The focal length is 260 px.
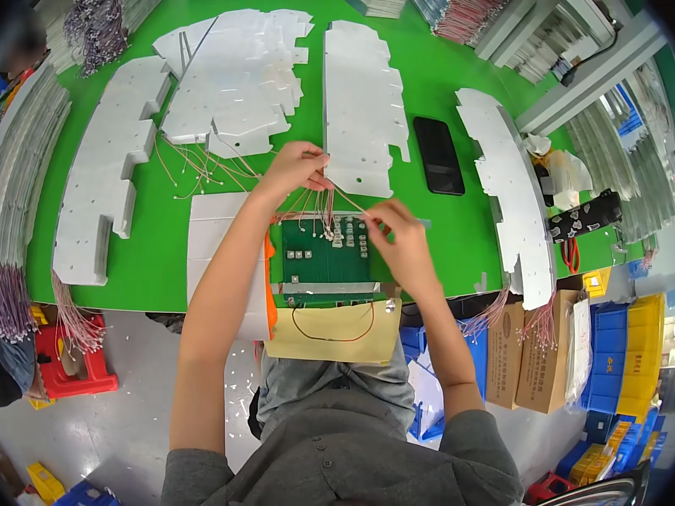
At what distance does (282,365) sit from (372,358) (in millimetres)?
179

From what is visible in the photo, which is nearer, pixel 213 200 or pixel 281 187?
pixel 281 187

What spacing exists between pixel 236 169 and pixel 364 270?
0.235m

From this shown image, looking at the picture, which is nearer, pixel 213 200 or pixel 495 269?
pixel 213 200

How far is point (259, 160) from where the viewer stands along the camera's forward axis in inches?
14.18

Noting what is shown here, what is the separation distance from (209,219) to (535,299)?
0.538 m

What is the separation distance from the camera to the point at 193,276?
0.314 m

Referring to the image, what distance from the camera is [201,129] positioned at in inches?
13.27

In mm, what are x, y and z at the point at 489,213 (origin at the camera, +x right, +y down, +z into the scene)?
(287, -76, 429)

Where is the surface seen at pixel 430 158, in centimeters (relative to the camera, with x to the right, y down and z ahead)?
(16.4, -16.6, 41.6)

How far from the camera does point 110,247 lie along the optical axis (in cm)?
28.6

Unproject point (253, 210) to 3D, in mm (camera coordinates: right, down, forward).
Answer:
(-91, -46, 270)

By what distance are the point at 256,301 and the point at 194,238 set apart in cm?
12.3

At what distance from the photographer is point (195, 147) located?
0.333 m

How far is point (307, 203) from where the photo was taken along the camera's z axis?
359 mm

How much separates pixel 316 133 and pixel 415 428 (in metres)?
1.049

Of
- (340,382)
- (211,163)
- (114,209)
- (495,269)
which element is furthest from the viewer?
(340,382)

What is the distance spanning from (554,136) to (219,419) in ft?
3.659

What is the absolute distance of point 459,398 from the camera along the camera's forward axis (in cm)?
31.4

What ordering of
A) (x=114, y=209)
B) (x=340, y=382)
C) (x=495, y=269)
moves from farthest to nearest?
(x=340, y=382)
(x=495, y=269)
(x=114, y=209)

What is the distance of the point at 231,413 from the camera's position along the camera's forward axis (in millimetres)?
868

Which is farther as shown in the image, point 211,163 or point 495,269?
point 495,269

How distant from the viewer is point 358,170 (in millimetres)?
366
